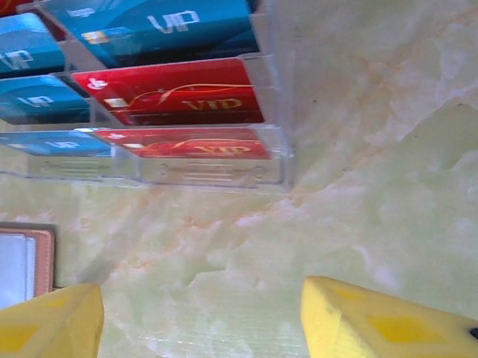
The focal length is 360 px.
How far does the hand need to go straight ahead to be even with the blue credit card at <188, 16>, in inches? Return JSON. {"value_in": 3.6}
